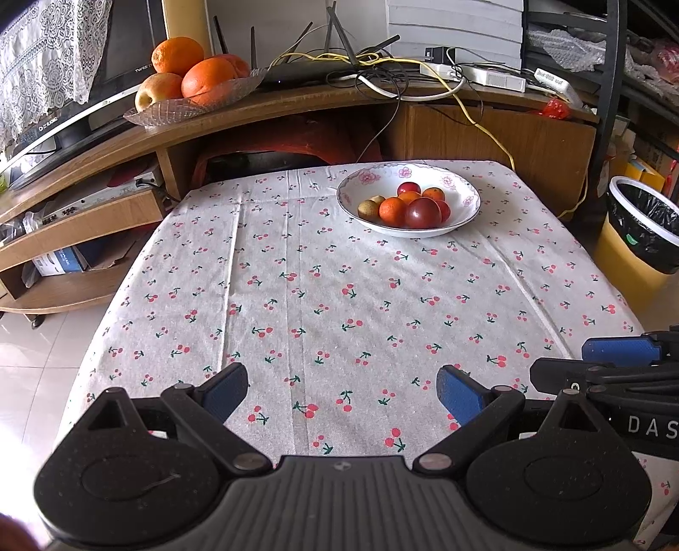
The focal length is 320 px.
- How much distance separates the camera from the surface at 306,132 (millimetres)? A rough figure will do.
= 507
- Give an estimate of the distance between the surface at 478,82 and the surface at 224,211. Report lengths in millimetres. A rough figure will do.
= 569
- how much further back is the surface at 86,291 compared to the surface at 427,180
Report lengths in millimetres. A rough figure will do.
= 123
